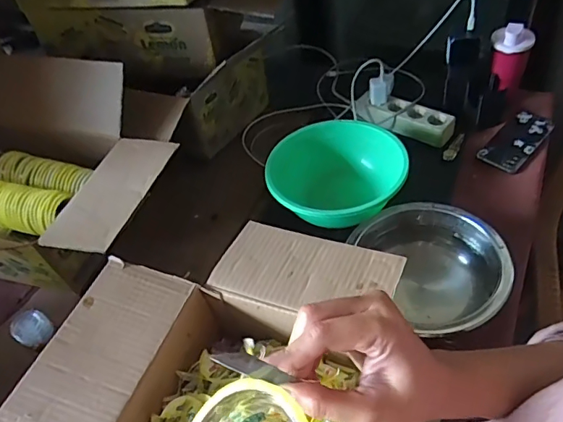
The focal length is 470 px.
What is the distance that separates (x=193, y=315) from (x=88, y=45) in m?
0.603

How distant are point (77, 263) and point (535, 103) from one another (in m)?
0.910

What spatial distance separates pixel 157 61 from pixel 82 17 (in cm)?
13.6

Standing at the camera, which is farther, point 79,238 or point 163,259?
point 163,259

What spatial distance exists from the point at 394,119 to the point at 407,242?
1.005 ft

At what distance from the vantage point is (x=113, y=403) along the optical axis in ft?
1.614

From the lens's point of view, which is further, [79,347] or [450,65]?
[450,65]

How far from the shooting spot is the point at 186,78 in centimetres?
93.7

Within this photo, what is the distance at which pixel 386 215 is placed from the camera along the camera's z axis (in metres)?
0.713

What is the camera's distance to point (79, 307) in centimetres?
56.8

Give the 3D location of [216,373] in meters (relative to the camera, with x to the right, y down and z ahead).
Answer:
(-0.080, 0.201, 0.565)

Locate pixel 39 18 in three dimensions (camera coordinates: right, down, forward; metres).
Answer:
(-0.423, -0.331, 0.912)

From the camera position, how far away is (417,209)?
2.337 feet

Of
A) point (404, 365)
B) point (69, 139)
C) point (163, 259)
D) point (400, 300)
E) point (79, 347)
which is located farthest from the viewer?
point (69, 139)

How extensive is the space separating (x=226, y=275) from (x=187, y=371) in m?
0.129

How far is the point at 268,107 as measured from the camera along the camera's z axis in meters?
1.075

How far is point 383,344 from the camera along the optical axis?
0.234 meters

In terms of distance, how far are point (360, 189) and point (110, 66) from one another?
0.457 metres

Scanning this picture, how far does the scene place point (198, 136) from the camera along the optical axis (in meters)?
0.898

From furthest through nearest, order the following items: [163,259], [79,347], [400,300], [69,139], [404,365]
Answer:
[69,139] → [163,259] → [400,300] → [79,347] → [404,365]

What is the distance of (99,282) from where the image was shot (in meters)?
0.594

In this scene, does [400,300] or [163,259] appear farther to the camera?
[163,259]

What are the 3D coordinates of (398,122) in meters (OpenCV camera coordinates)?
(0.228, -0.167, 0.926)
